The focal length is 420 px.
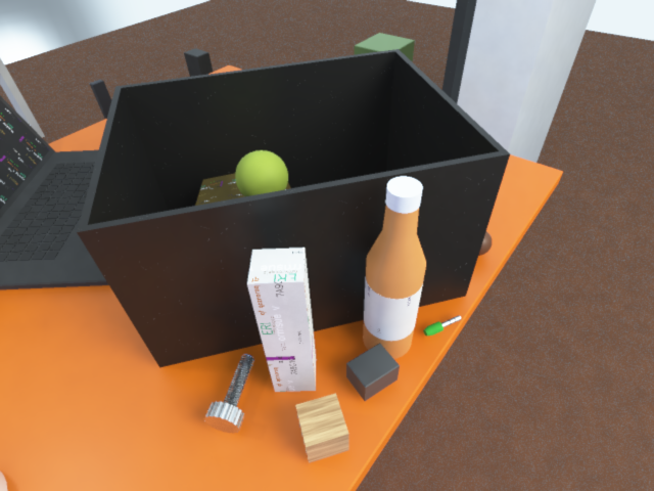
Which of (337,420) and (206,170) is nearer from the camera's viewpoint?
(337,420)

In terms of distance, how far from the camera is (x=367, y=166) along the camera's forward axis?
74.0cm

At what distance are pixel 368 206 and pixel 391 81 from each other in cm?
32.2

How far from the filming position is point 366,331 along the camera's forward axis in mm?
490

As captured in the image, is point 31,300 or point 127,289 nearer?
point 127,289

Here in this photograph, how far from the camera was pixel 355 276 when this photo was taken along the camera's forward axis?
1.562 feet

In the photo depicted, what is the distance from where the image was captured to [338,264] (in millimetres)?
455

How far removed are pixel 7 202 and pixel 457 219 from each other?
74.1 centimetres

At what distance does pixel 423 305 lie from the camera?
551 millimetres

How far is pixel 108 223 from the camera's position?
0.354 m

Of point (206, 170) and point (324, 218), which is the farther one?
point (206, 170)

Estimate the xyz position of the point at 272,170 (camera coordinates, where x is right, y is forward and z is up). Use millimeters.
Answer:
(-67, 515, 93)

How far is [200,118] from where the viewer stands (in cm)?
60.7

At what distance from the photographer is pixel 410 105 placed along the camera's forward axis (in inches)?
23.55

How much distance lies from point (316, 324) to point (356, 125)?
339mm

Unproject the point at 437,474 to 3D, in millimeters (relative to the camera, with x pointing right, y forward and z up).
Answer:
(333, 1253, -685)

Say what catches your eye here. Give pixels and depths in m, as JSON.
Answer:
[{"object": "plug", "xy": [439, 326], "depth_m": 0.515}, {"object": "bottle", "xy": [394, 271], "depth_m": 0.397}, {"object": "block", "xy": [372, 371], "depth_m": 0.451}, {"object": "bolt", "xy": [227, 409], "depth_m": 0.424}]

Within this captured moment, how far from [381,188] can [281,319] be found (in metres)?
0.154
